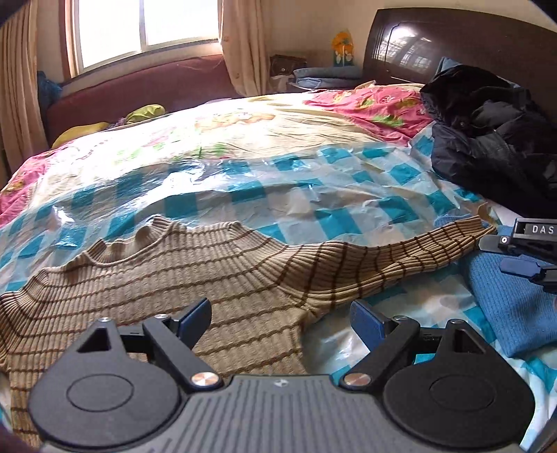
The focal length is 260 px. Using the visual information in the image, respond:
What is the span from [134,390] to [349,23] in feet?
6.647

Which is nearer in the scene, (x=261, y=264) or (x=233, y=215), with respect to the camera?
(x=261, y=264)

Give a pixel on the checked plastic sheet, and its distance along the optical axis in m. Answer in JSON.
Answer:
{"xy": [313, 195], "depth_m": 0.407}

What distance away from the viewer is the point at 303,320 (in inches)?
9.44

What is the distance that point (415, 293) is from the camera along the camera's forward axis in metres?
0.274

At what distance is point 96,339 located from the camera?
0.074 meters

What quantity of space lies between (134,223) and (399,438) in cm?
43.5

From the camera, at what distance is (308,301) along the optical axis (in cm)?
25.5

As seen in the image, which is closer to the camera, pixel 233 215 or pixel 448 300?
pixel 448 300

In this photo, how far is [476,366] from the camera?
0.053 m

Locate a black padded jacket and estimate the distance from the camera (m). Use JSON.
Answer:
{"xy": [487, 139], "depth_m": 0.407}

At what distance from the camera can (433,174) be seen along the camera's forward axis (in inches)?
18.98

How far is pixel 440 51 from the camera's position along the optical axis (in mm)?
715

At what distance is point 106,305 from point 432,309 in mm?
379

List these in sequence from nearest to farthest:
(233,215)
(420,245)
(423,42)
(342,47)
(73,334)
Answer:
(73,334) → (420,245) → (233,215) → (423,42) → (342,47)

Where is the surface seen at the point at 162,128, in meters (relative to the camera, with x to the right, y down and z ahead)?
(-0.427, -0.407, 0.803)

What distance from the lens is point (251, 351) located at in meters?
0.221

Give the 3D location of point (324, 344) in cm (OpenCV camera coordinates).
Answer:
(4.1, 9.8, 23.1)

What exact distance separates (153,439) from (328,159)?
55.5 centimetres
